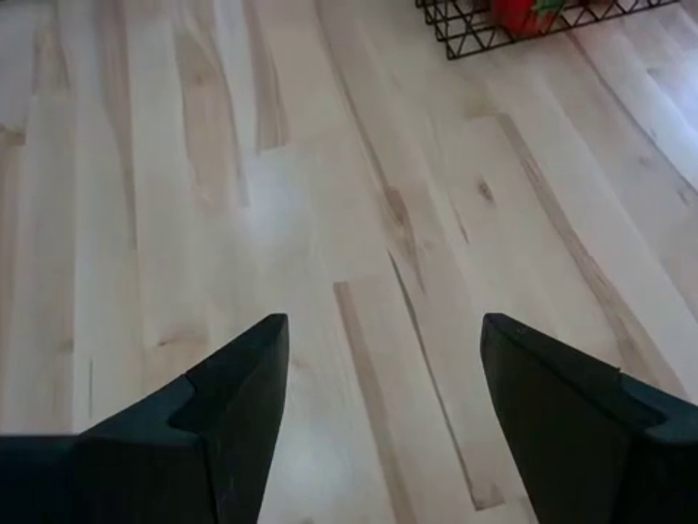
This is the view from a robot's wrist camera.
From the look of it, the point at 694,217 is 33 cm from the camera.
distance from the point at 109,213 to the point at 575,374 is roughly 36 cm
From the lens, the point at 201,88 is about 42 cm away.
